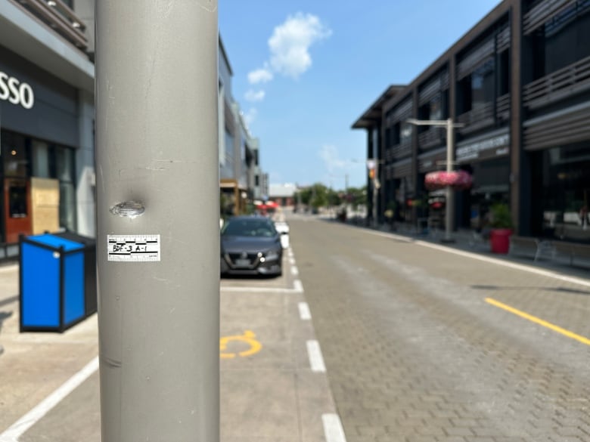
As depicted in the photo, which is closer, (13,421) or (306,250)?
(13,421)

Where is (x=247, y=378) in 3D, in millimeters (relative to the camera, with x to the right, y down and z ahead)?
(-468, 1564, 4340)

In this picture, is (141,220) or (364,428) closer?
(141,220)

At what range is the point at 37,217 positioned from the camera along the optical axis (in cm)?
1373

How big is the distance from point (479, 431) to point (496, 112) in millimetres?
21366

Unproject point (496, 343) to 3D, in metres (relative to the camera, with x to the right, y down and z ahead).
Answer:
(2.59, 1.57, 5.62)

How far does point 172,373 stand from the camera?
1.42m

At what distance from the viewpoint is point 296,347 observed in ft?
17.8

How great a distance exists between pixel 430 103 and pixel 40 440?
110ft

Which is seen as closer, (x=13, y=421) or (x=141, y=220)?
(x=141, y=220)

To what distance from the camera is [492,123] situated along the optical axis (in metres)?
22.1

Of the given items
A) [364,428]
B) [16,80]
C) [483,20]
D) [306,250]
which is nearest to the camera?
[364,428]

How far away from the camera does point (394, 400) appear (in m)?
3.95

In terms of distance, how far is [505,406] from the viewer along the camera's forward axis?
3.82 meters

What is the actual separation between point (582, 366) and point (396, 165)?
3688cm

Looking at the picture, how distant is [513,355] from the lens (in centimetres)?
516

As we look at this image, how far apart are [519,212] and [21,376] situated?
19685 millimetres

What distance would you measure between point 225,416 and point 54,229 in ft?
44.0

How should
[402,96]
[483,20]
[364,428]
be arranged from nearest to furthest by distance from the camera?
[364,428] < [483,20] < [402,96]

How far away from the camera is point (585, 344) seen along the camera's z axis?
5.54m

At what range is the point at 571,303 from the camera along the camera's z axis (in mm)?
8008

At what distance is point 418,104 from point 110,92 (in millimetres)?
35512

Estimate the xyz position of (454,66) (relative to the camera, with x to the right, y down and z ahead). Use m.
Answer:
(9.69, -9.39, 26.69)
